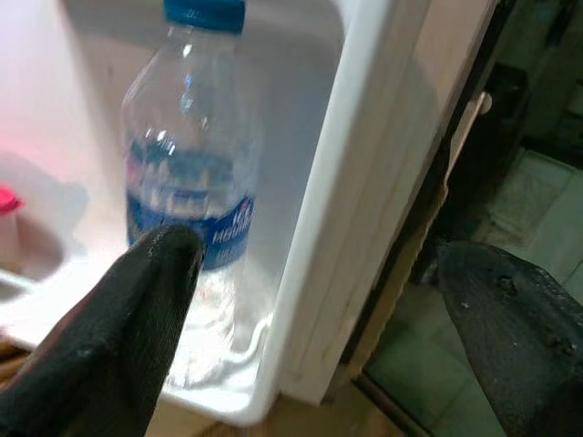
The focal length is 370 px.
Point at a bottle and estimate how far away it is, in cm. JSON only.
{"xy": [187, 208], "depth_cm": 16.4}
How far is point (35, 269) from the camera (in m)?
0.285
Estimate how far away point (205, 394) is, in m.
0.222
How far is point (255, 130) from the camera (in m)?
0.170
